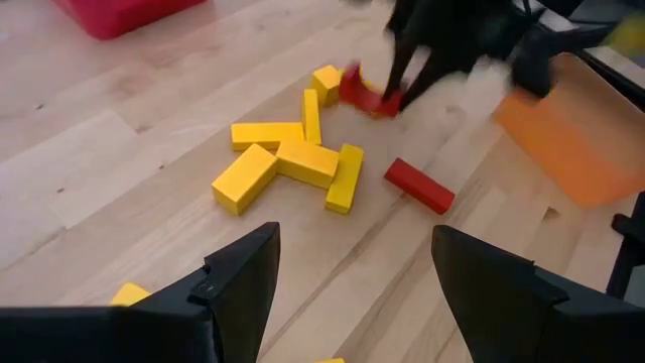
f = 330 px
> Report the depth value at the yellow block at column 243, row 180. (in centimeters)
30 centimeters
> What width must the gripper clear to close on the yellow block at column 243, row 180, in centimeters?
4 centimeters
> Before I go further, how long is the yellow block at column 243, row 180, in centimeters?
6 centimeters
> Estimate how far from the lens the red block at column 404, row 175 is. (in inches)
14 inches
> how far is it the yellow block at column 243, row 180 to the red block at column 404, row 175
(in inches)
7 inches
